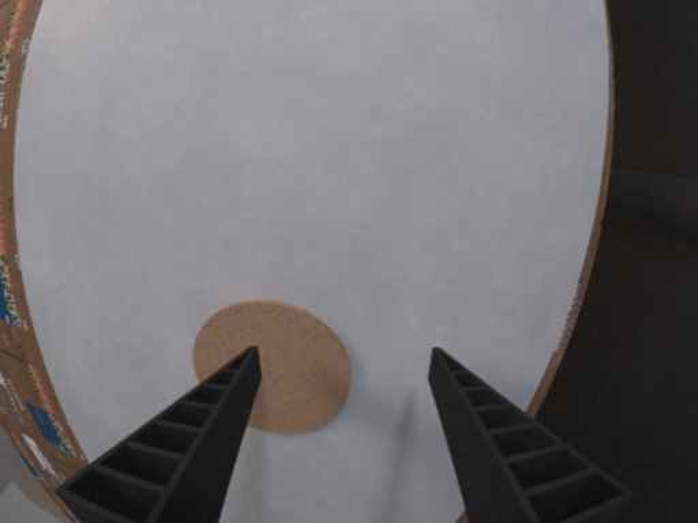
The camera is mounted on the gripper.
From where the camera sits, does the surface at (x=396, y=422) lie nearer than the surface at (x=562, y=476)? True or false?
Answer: false
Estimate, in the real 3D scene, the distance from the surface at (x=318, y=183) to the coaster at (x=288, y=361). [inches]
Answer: approx. 3.5 inches
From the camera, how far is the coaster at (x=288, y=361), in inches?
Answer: approx. 6.2 inches
